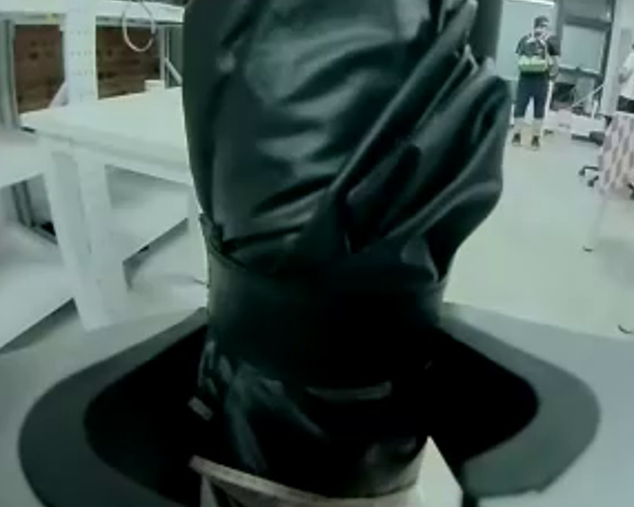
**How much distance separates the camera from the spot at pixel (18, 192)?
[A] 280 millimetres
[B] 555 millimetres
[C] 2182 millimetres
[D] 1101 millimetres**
[D]

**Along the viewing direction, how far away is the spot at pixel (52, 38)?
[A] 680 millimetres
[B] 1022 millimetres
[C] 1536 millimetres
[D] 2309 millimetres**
[B]

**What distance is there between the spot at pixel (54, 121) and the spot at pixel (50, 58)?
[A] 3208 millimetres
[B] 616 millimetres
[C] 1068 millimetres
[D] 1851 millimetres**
[C]

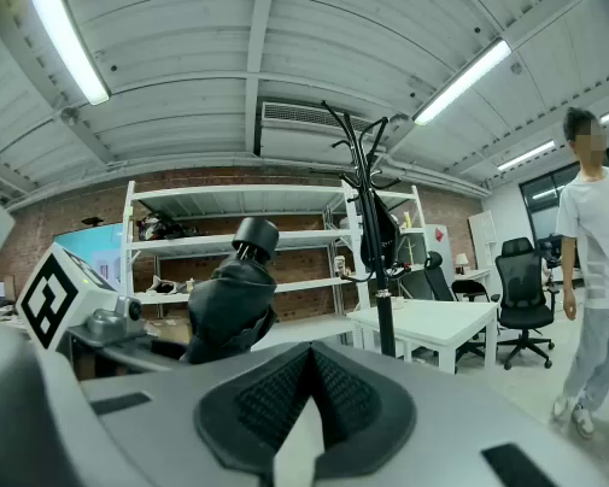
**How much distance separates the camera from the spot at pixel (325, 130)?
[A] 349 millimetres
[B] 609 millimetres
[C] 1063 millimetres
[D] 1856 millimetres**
[D]

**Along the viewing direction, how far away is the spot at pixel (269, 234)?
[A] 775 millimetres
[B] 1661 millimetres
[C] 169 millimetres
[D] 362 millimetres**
[C]

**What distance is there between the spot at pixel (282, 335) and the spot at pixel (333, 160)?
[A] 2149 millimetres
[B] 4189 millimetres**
[A]

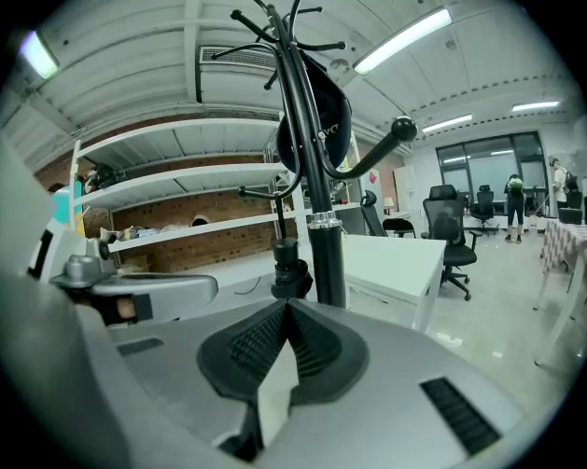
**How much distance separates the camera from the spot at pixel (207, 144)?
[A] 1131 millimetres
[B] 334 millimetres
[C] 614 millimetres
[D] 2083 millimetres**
[A]

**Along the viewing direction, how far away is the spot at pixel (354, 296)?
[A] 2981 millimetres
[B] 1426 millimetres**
[B]

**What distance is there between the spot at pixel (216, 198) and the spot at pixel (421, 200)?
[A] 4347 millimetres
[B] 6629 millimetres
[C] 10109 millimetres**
[A]

